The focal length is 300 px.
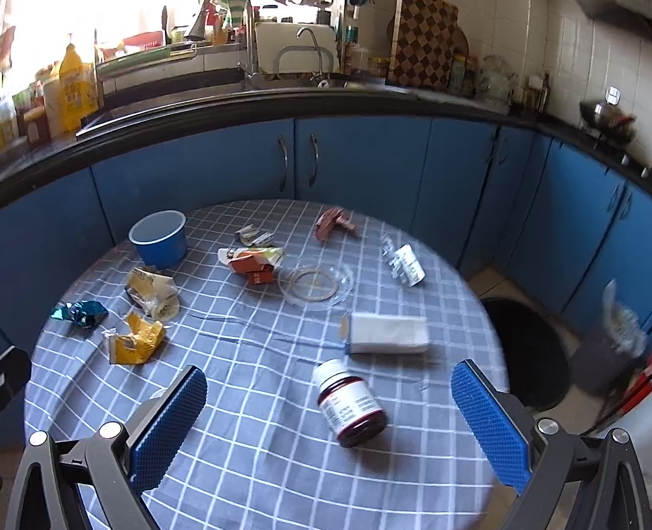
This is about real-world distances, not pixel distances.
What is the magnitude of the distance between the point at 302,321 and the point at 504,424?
262mm

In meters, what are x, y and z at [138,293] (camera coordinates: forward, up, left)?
(0.315, -0.032, 0.228)

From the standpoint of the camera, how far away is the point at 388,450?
20.9 centimetres

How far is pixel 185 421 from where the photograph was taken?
8.5cm

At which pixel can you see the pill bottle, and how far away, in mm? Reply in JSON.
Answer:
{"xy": [352, 403], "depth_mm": 202}

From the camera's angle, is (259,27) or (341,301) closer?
(341,301)

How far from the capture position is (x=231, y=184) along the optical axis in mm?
517

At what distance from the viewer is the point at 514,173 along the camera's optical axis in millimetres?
1019

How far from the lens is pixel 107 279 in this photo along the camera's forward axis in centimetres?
34.7

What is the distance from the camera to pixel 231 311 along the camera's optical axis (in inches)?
12.62

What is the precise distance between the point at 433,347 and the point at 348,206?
0.459 m

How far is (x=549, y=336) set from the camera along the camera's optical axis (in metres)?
0.409

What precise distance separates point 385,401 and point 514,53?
172.6 centimetres

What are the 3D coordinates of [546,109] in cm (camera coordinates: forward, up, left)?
(121.1, 90.7, -125.2)

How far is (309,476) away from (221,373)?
12.5cm

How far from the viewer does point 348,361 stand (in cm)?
27.9

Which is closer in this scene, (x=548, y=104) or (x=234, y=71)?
(x=234, y=71)
